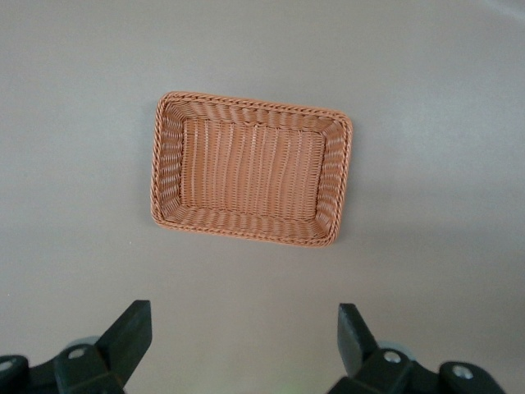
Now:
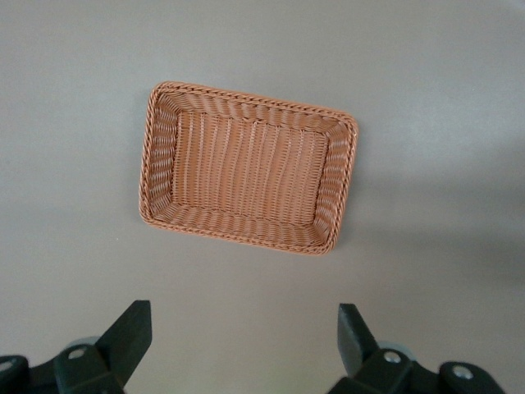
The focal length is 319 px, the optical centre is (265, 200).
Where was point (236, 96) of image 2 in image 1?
[237, 102]
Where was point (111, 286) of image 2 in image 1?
[126, 288]
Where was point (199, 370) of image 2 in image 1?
[214, 365]
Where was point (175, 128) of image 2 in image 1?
[181, 135]
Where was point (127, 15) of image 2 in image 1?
[132, 32]
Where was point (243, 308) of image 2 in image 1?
[252, 302]
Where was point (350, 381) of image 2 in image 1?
on the gripper
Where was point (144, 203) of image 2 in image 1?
[156, 205]
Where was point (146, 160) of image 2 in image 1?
[156, 165]
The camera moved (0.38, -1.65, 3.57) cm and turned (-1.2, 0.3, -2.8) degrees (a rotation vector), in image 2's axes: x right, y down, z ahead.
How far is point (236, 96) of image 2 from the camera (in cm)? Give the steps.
Match in image 1: (237, 102)
Lens distortion: small
Without the rotation = (237, 102) rotated by (1.2, -0.3, 2.8) degrees = (240, 93)
Disparity in x = 240 - 236 = 4 px, too small to triangulate
Depth by eye: about 51.2 cm
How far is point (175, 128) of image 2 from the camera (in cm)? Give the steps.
Match in image 1: (181, 135)
Lens distortion: small
Without the rotation = (181, 135) rotated by (1.2, -0.3, 2.8) degrees = (182, 124)
Disparity in x = 182 - 175 = 7 px, too small to triangulate
Depth by eye: about 57.4 cm
